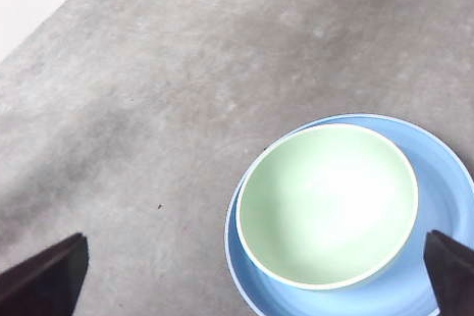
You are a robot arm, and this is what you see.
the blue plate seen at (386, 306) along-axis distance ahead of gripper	6 inches
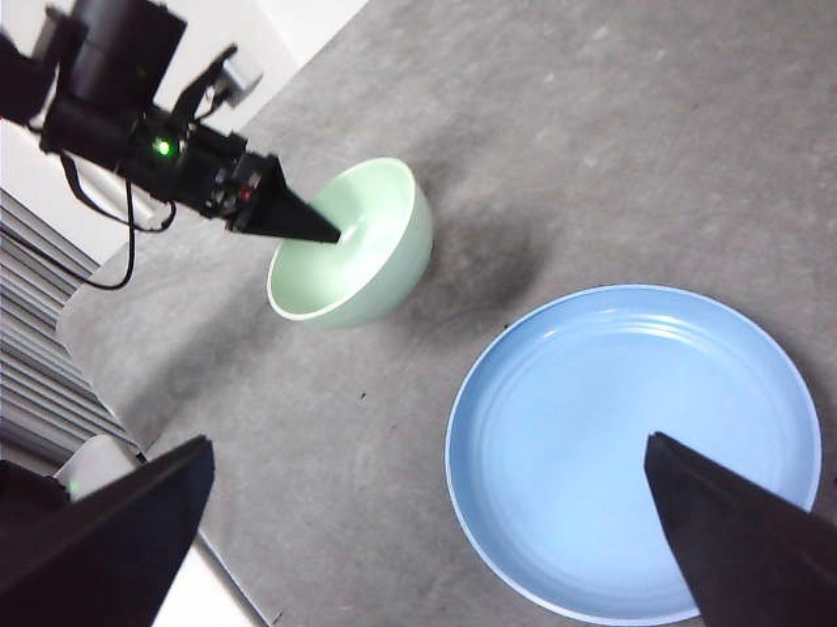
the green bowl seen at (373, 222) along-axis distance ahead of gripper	14 inches
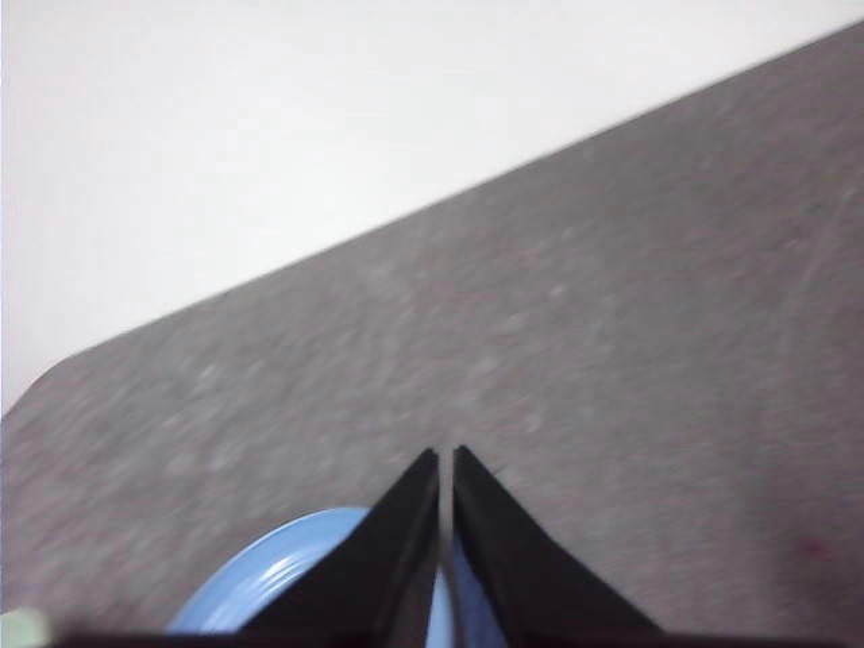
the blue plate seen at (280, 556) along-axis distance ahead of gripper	8 inches
